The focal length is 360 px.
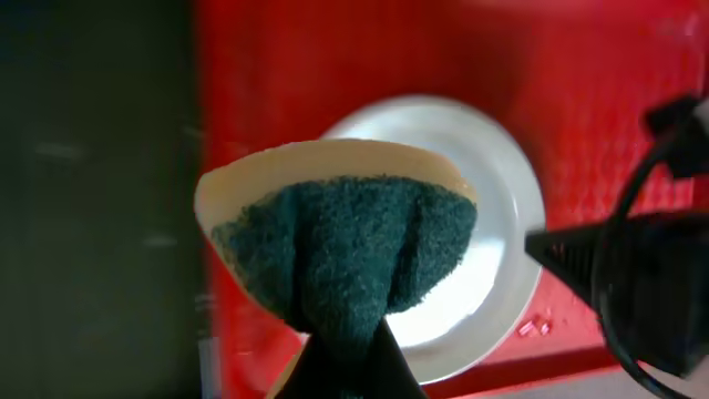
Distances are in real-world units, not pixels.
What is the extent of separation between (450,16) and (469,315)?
0.210 metres

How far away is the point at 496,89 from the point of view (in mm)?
254

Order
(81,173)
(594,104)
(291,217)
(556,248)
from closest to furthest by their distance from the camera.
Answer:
1. (291,217)
2. (81,173)
3. (556,248)
4. (594,104)

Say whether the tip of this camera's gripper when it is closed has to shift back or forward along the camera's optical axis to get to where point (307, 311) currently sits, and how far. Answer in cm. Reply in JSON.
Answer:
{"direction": "back", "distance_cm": 2.3}

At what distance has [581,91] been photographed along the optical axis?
0.272 meters

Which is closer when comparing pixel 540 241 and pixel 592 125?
pixel 540 241

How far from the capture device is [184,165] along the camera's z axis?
20.6cm

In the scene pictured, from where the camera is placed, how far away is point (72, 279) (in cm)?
19.8

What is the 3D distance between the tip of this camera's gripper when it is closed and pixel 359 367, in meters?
0.021

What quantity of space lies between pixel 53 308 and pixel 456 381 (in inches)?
10.28

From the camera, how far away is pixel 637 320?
17.8 cm

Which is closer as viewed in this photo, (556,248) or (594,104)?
(556,248)

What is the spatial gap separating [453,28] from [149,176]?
213 mm

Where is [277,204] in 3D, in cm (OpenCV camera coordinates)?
(-1.4, 0.1, 6.3)

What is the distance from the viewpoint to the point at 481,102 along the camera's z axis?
0.825 ft

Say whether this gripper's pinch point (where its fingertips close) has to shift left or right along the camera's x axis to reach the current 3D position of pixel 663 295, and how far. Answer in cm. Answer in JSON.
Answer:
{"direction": "right", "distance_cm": 14.6}

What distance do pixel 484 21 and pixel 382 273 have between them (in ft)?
0.778

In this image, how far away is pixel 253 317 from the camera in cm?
22.4

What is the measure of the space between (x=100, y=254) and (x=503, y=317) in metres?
0.263

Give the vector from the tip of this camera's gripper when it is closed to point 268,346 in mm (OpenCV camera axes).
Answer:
(-55, 60, 134)

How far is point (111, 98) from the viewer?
0.635ft

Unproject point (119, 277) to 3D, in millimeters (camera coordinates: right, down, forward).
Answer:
(-135, 44, 203)

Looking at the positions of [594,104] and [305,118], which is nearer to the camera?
[305,118]

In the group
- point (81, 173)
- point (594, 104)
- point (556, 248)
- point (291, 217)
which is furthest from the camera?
point (594, 104)

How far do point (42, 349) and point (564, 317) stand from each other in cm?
35.6

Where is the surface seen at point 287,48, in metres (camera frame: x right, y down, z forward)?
(-0.041, -0.091, 0.215)

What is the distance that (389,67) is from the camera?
23.2cm
